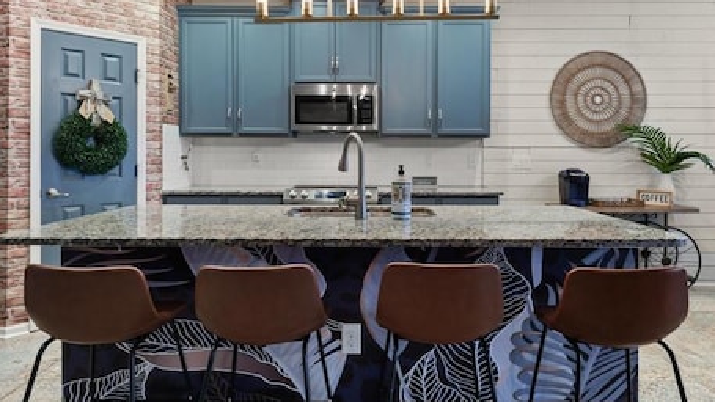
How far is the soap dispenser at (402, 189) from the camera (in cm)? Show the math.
Edge pixels: (401, 164), (401, 219)
Actual size ~ 24.0 cm
Size in the image = 219 - 164 = 55 px
Focal length ~ 550 px
Distance = focal length * actual size / size in the image = 550 * 24.0 / 55 = 240.0 cm
